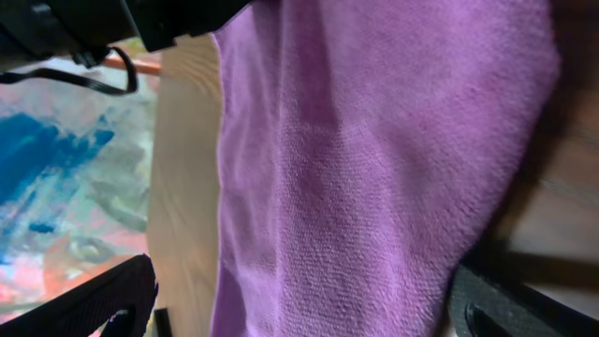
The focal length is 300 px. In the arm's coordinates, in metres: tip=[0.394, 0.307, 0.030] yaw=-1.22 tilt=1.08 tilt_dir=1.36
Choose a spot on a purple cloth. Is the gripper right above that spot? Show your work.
Purple cloth: pixel (386, 92)
Where the gripper would land: (378, 263)
Offset right in the picture ~ 0.000 m
Offset up in the picture ~ 0.066 m
Picture right, in the arm's axes = (cos(yaw), sin(yaw)) = (cos(-1.22), sin(-1.22)) = (0.344, -0.939)
Picture up, in the arm's axes = (-sin(yaw), cos(yaw)) = (0.939, 0.344)
Move = offset right * picture right + offset up * picture up = 0.000 * (0.344, -0.939) + 0.066 * (0.939, 0.344) = (0.062, 0.023) m
Target = tip + move = (0.394, 0.307) + (0.062, 0.023) = (0.456, 0.330) m
Distance to move = sqrt(0.062**2 + 0.023**2) = 0.066 m
Lined up (within 0.02 m)? 0.066 >= 0.02, so no
